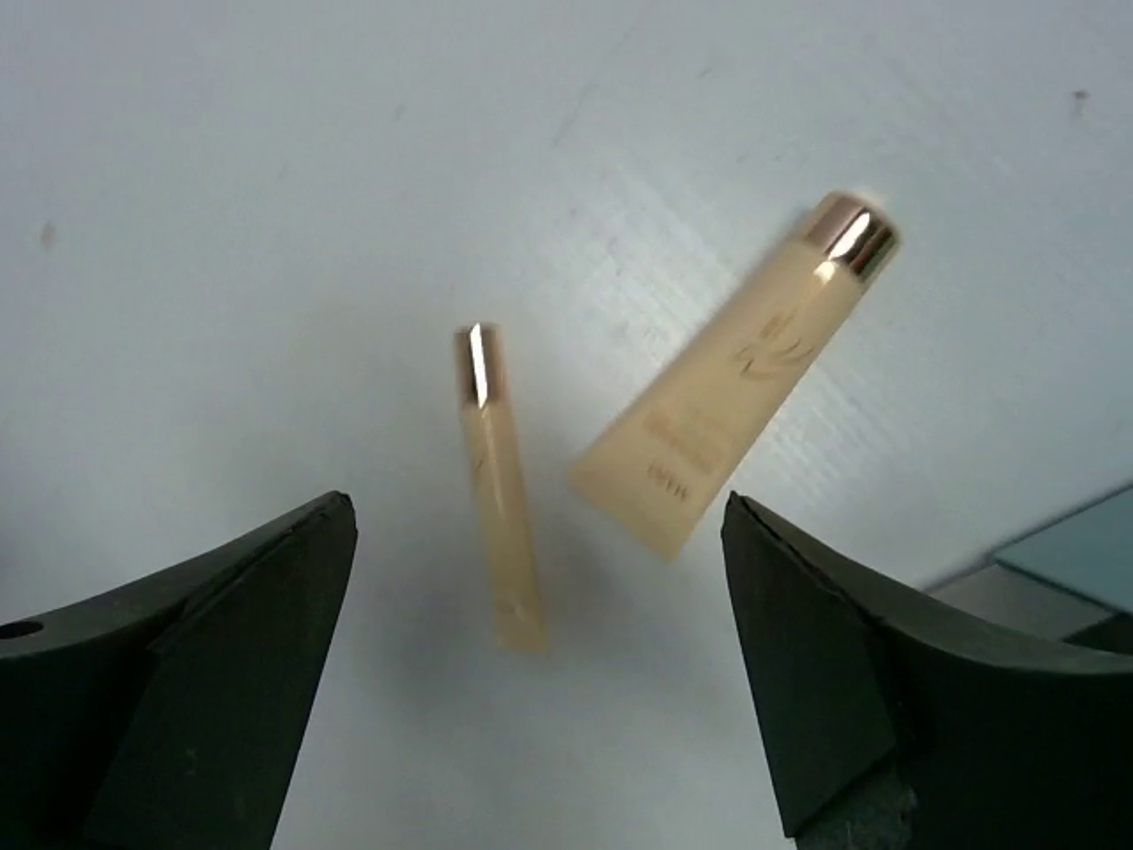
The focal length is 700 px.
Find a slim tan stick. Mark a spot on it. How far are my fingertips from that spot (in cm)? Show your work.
Where the fingertips would meet: pixel (537, 512), depth ≈ 14.9 cm
Slim tan stick: pixel (500, 487), depth ≈ 26.1 cm
Ahead = object depth - fingertip depth = 26.1 - 14.9 = 11.2 cm
Right of the fingertips ≈ -1.9 cm
Down from the fingertips ≈ 0.3 cm
Distance = √(ahead² + right² + down²) = √(11.2² + (-1.9)² + 0.3²) = 11.4 cm
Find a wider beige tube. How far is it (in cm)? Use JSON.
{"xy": [735, 381], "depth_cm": 24.7}
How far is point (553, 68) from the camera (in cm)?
26.5
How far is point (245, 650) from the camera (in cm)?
10.0
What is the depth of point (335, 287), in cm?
27.4
